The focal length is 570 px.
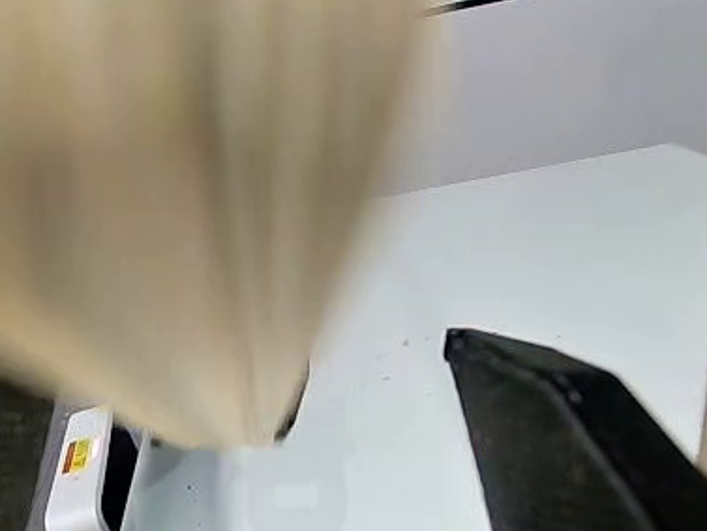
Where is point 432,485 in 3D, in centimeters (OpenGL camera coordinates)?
(5.5, -15.4, -40.0)

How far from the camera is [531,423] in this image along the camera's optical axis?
0.077m

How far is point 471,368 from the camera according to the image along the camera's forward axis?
0.096 metres

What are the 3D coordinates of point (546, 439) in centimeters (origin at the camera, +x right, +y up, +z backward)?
(2.4, -2.2, -7.3)

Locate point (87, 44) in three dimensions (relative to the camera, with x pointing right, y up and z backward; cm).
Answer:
(-2.8, 2.4, -6.0)

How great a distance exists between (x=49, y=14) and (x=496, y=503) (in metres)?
0.087

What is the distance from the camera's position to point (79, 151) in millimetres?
63

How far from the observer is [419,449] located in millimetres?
430

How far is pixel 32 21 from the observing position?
57 millimetres

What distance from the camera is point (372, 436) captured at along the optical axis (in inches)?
17.65

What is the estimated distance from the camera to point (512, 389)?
0.081 m

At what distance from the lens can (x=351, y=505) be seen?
0.391 metres

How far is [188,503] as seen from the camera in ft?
1.332
